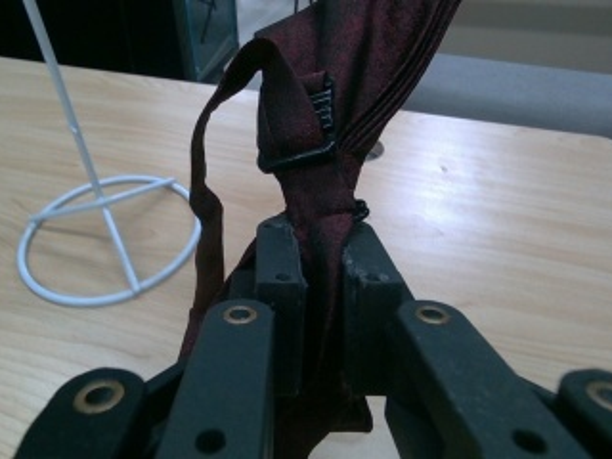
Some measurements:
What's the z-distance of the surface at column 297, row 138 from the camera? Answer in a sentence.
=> That's 9.2 centimeters.
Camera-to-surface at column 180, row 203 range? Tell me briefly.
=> Approximately 33.9 centimeters.
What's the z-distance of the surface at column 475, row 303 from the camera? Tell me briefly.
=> Roughly 27.8 centimeters.
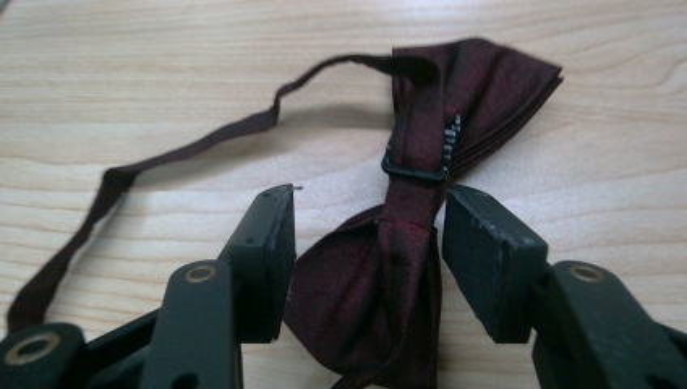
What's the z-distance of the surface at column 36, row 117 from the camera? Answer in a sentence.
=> That's 15.6 centimeters.
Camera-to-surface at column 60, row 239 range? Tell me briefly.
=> Approximately 14.0 centimeters.
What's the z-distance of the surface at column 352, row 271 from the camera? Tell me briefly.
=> Roughly 9.2 centimeters.
